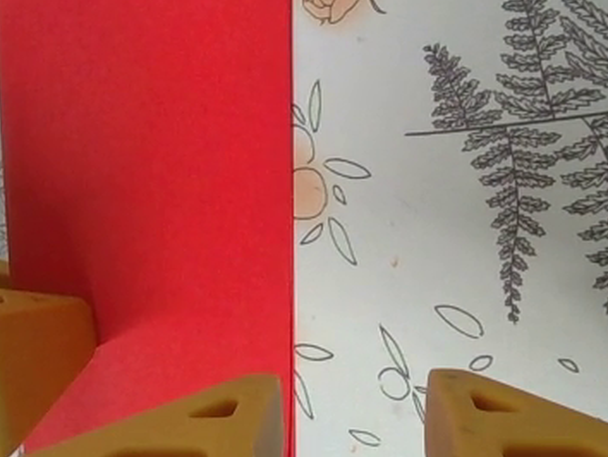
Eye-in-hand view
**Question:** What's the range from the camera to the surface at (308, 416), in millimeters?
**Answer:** About 151 mm from the camera.

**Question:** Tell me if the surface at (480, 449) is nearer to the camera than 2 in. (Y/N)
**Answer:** N.

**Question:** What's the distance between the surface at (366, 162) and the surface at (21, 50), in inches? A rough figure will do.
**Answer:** It's about 4 in.

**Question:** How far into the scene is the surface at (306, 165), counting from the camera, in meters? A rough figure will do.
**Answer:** It's 0.14 m away.

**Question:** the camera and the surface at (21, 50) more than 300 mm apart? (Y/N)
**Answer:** N.

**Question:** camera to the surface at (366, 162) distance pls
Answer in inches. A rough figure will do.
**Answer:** Depth: 5 in.

